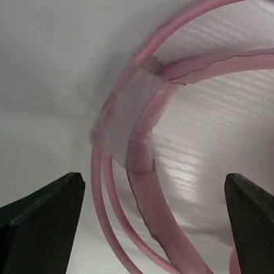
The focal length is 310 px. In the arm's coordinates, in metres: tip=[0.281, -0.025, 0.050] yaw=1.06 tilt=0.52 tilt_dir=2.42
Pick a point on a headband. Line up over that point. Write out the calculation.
Headband: at (147, 156)
Going straight down, the gripper lands at: (152, 178)
Error right in the picture ≈ -0.002 m
Error up in the picture ≈ 0.015 m
Picture right, in the arm's axes = (cos(yaw), sin(yaw)) = (cos(1.06), sin(1.06)) = (0.489, 0.872)
Picture up, in the arm's axes = (-sin(yaw), cos(yaw)) = (-0.872, 0.489)
Move = error right × picture right + error up × picture up = -0.002 × (0.489, 0.872) + 0.015 × (-0.872, 0.489) = (-0.014, 0.006) m
New position = tip + move = (0.281, -0.025) + (-0.014, 0.006) = (0.267, -0.019) m
Distance to move = √((-0.014)² + 0.006²) = 0.015 m
Already lined up (within 0.02 m)? 0.015 < 0.02, so yes
